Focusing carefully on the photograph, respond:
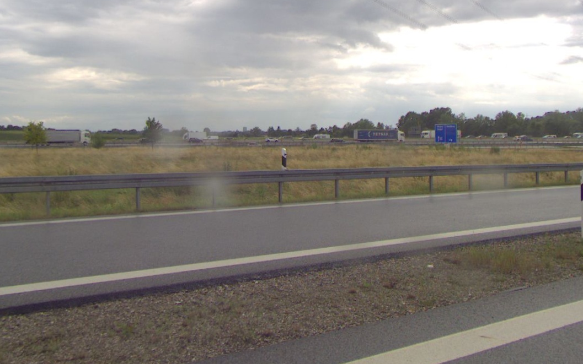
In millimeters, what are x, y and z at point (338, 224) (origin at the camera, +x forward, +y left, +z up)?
(9287, -753, -662)

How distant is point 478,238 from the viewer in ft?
25.9

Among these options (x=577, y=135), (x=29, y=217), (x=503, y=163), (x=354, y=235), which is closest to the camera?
(x=354, y=235)

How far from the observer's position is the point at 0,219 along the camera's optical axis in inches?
368

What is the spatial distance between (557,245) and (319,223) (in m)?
3.42

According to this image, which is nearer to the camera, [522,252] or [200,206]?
[522,252]

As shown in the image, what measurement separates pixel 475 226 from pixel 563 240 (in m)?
1.24

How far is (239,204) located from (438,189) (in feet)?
23.0

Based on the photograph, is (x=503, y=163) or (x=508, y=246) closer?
(x=508, y=246)

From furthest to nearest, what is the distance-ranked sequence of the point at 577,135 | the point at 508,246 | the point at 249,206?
the point at 249,206 > the point at 577,135 > the point at 508,246

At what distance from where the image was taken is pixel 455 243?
300 inches

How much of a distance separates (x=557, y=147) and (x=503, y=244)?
2.18 m

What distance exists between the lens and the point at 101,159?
160ft

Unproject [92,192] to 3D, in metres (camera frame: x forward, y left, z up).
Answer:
(24.54, 9.27, -0.50)

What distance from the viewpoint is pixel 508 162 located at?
2082 centimetres

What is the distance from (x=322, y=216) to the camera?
1025 centimetres

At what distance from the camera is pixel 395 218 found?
10.1 metres

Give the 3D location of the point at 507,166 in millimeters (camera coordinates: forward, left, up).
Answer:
(20732, -7738, 623)

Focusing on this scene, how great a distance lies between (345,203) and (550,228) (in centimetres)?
484

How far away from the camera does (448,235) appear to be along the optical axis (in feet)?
27.6

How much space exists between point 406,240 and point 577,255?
208 cm

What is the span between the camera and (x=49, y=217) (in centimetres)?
982
